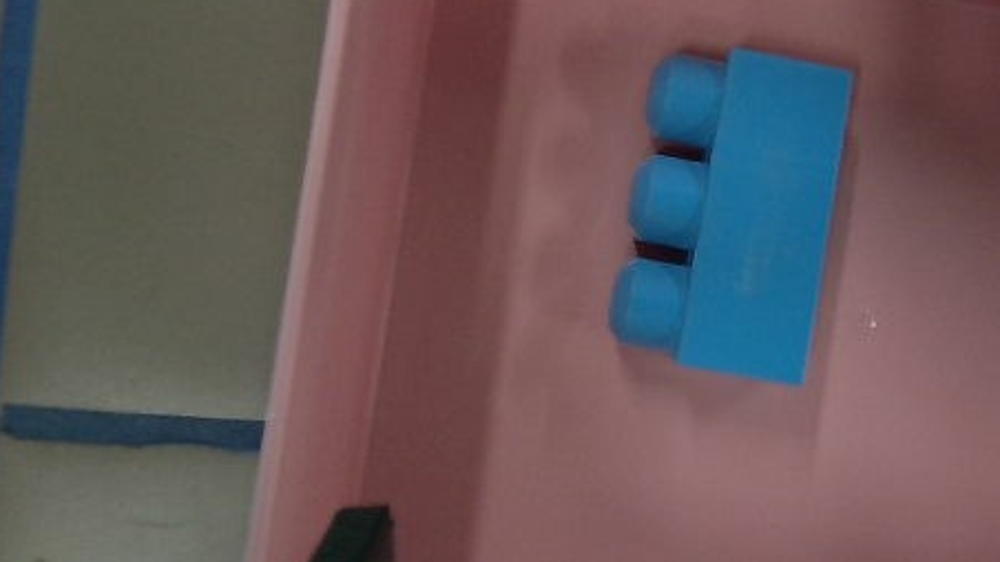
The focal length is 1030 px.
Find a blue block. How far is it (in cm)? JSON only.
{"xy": [748, 213], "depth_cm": 33.2}
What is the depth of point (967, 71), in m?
0.378
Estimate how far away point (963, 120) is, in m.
0.378
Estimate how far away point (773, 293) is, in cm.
33.1
